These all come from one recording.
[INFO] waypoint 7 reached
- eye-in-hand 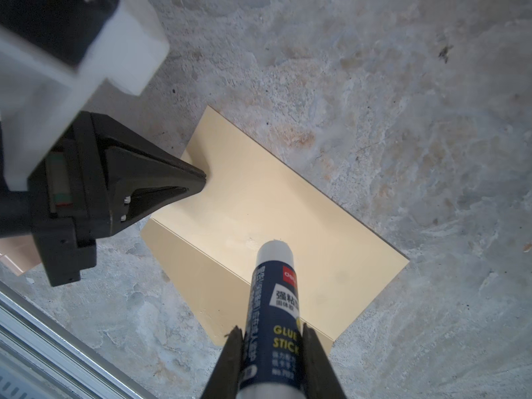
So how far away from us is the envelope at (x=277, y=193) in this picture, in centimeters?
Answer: ~20.0 cm.
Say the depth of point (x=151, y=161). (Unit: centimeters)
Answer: ~14.9 cm.
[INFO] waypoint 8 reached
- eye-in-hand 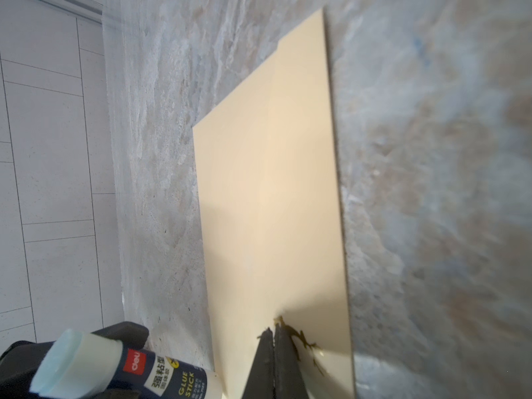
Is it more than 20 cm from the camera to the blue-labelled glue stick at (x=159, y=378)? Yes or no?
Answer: No.
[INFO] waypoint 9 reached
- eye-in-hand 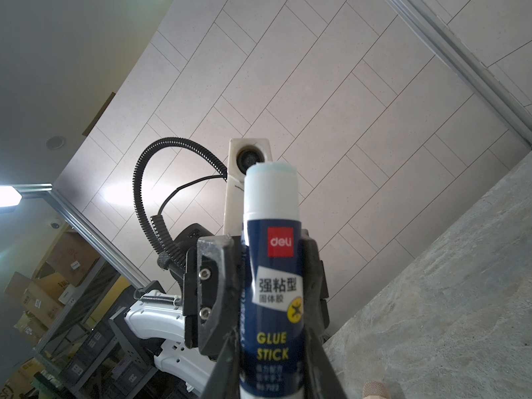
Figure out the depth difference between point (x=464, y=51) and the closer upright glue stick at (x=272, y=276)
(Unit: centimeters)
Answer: ~45.8 cm.
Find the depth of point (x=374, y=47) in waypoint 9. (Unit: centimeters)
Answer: ~59.8 cm.
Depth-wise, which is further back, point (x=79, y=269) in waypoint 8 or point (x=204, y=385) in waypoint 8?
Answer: Point (x=79, y=269) in waypoint 8.
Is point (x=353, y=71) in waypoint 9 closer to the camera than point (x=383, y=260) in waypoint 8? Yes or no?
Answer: No.
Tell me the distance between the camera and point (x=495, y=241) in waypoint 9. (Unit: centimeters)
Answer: ~39.7 cm.
